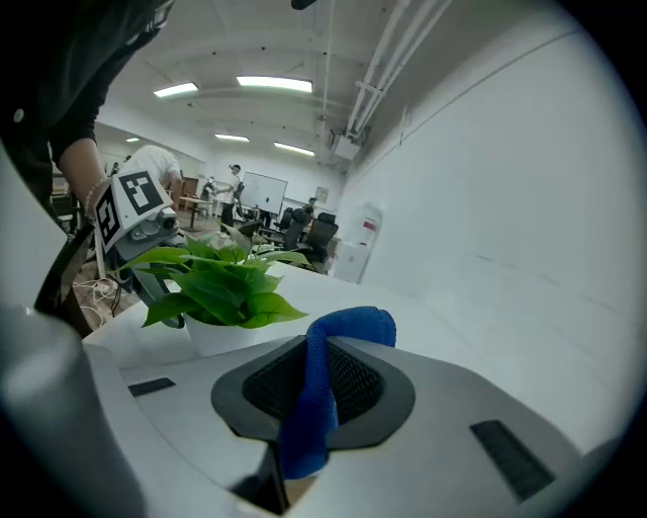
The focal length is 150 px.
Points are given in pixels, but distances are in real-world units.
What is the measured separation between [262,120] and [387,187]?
4.599 m

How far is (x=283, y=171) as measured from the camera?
4962 millimetres

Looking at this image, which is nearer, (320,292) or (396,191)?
(320,292)

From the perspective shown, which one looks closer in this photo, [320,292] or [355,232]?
[320,292]

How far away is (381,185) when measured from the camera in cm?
174.7

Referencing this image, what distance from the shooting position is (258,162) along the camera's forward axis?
480.1 cm

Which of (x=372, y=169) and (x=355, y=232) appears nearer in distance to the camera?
(x=355, y=232)

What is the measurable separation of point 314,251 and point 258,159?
4721 millimetres

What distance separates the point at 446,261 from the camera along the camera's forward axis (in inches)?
24.50

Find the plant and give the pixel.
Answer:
(218, 283)

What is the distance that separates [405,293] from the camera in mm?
874

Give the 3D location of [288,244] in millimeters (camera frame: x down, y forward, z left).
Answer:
(-195, 1970, 440)

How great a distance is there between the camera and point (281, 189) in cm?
383.1

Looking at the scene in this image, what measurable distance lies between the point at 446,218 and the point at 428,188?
0.318 meters

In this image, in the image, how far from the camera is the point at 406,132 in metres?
1.237

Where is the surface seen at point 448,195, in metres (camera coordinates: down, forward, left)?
(-0.348, 0.664, -0.690)

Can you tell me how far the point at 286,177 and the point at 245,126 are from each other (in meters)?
2.307

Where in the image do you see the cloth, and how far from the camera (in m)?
(333, 329), 0.103 m

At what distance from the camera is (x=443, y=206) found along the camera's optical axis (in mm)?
699
